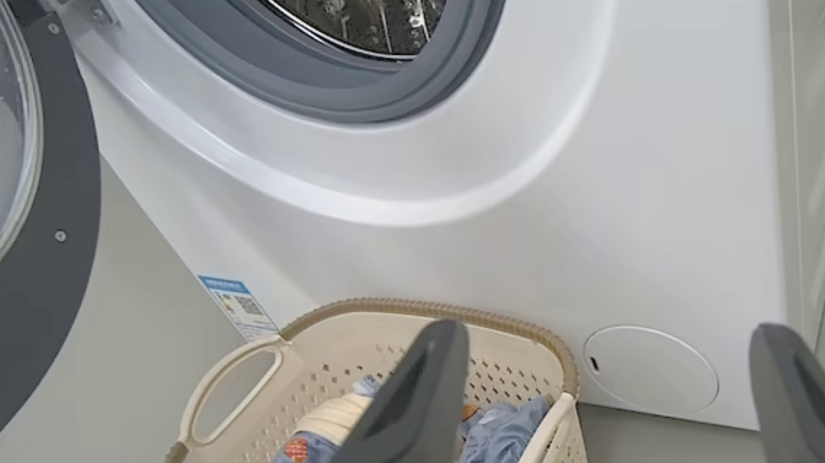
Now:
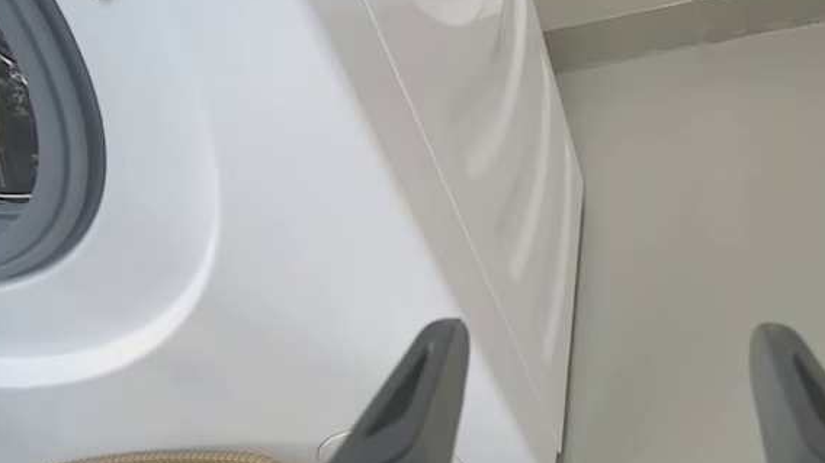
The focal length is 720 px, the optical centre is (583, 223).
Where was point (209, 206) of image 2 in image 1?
[583, 84]
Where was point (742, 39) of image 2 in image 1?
out of view
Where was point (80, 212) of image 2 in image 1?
[456, 74]
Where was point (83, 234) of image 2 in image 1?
[450, 95]
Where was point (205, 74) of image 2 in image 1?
out of view
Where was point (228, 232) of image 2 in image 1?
[594, 112]
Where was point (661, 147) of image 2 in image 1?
out of view
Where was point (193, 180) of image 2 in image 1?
[576, 57]
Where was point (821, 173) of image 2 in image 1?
out of view
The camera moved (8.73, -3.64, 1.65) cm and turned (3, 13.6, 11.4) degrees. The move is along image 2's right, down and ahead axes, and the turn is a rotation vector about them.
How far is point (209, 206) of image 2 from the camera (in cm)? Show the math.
Match in image 1: (583, 84)
Lens distortion: small
Corrected for the turn = (583, 84) rotated by (-3, -13.6, -11.4) degrees = (386, 139)
Shift in x = 386 − 209 = 177 px
Pixels from centre = 386 − 583 = -197 px
Depth = (focal length × move right − pixels from centre × move ahead) ÷ shift = (720 × 8.73 − (-197) × 1.65) ÷ 177 = (6285.6 − (-325.05)) ÷ 177 = 6610.65 ÷ 177 = 37.3 cm
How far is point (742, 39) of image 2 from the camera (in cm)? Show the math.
Match in image 1: out of view, so can't triangulate
Depth ≈ 104.1 cm
